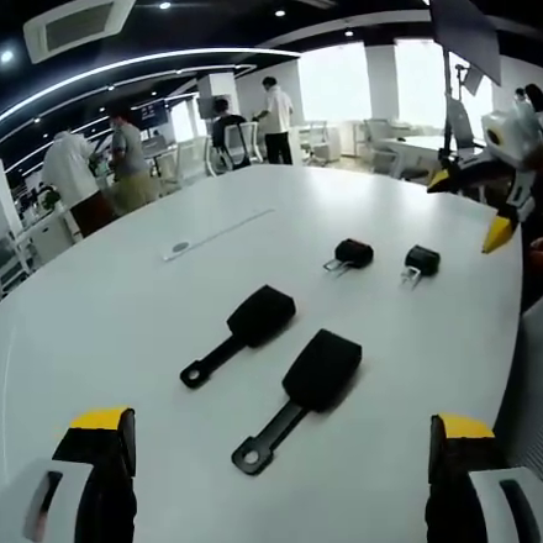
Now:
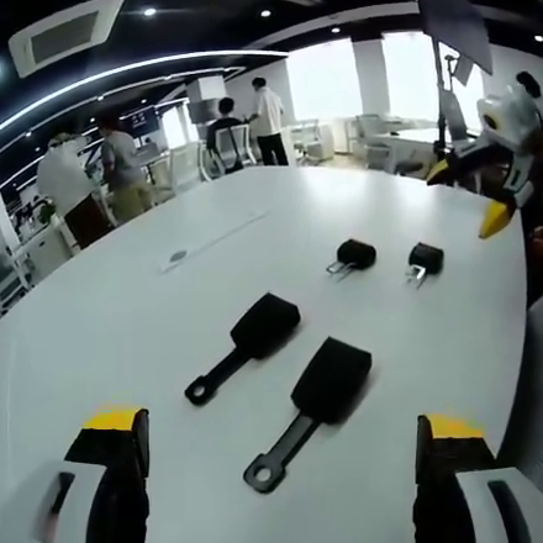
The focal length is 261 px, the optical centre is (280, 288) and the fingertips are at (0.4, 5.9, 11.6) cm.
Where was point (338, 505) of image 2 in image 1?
[324, 491]
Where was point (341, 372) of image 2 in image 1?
[333, 363]
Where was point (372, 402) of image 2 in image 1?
[361, 393]
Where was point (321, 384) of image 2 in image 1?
[312, 374]
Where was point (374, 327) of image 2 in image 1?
[367, 323]
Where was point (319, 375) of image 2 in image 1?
[310, 365]
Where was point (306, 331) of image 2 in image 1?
[301, 323]
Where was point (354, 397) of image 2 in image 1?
[344, 388]
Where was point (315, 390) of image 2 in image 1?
[306, 379]
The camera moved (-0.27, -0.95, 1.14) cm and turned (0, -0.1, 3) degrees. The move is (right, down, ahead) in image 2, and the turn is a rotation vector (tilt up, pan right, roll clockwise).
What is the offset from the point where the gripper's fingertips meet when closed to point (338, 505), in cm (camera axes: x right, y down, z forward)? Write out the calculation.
Match in image 1: (324, 491)
Lens distortion: too large to triangulate
Depth ≈ 15.2 cm
Right of the camera ≈ 4.7 cm
Down from the camera ≈ 17.4 cm
Offset = (right, down, depth) − fingertips = (4.7, 17.4, 15.2) − (0.4, 5.9, 11.6) = (4.3, 11.5, 3.6) cm
Between the fingers? no
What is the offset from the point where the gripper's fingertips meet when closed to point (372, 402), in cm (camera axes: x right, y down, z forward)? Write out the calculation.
Match in image 1: (361, 393)
Lens distortion: too large to triangulate
Depth ≈ 22.1 cm
Right of the camera ≈ 8.7 cm
Down from the camera ≈ 10.9 cm
Offset = (right, down, depth) − fingertips = (8.7, 10.9, 22.1) − (0.4, 5.9, 11.6) = (8.3, 5.0, 10.5) cm
Between the fingers? no
